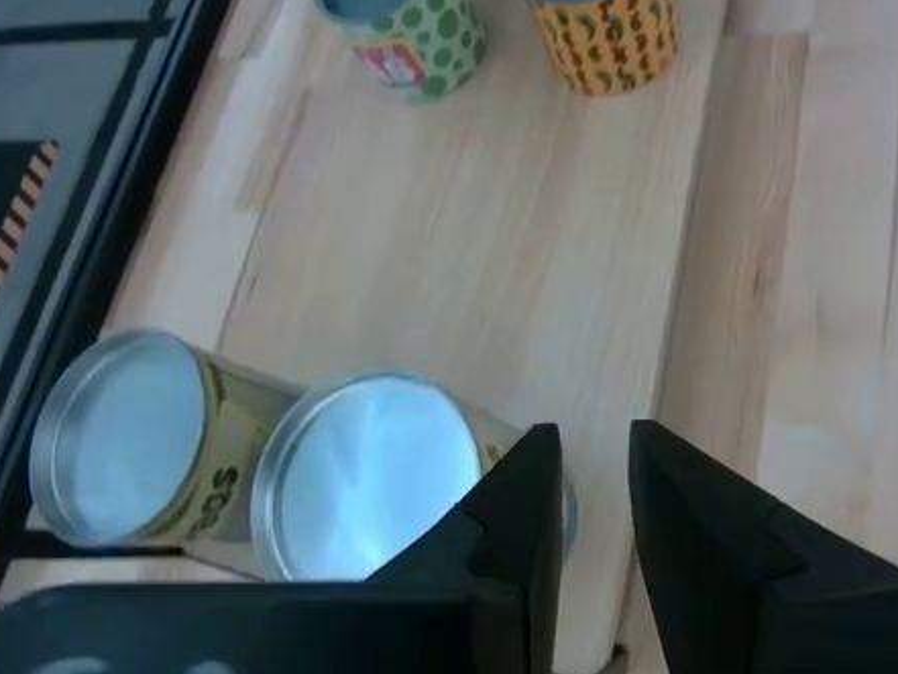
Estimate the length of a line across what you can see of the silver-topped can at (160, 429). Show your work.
Real size: about 6.0 cm
Opposite edges: (119, 543), (190, 347)
Size in the image = sqrt((190 - 119)^2 + (543 - 347)^2) = 208 px
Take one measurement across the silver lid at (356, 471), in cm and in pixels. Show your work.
Real size: about 6.8 cm
Opposite edges: (255, 549), (450, 399)
Size in the image = sqrt((450 - 255)^2 + (549 - 399)^2) = 246 px
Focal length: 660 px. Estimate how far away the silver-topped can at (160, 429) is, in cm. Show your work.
Depth = focal length * real size / size in the image = 660 * 6.0 / 208 = 19.0 cm
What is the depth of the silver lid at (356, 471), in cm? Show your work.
Depth = focal length * real size / size in the image = 660 * 6.8 / 246 = 18.2 cm
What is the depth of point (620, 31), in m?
0.269
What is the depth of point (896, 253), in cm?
28.8
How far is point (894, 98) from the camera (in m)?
0.310
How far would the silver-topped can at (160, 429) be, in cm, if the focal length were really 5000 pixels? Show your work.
Depth = focal length * real size / size in the image = 5000 * 6.0 / 208 = 144.2 cm
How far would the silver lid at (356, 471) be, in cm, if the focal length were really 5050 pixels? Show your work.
Depth = focal length * real size / size in the image = 5050 * 6.8 / 246 = 139.6 cm
